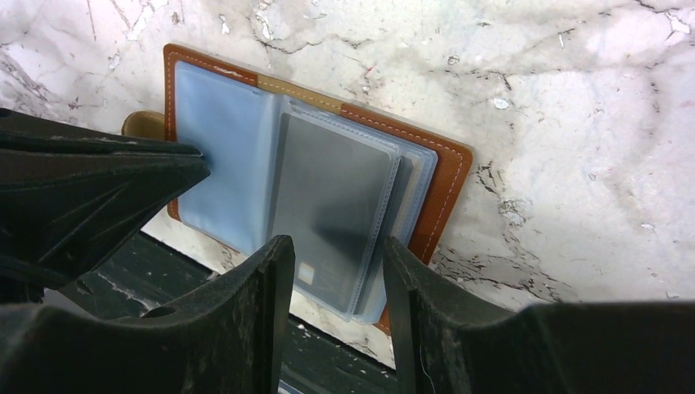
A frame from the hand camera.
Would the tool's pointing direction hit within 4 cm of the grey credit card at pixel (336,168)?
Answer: yes
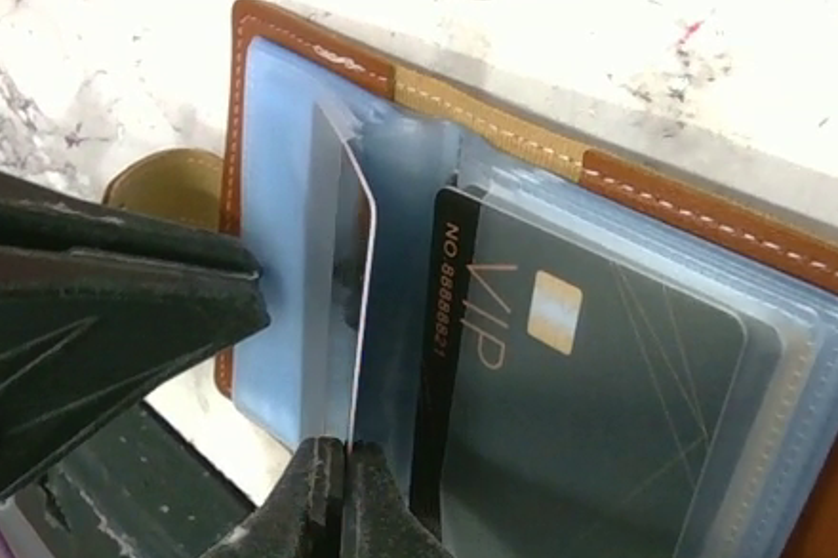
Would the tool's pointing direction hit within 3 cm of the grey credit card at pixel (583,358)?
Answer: no
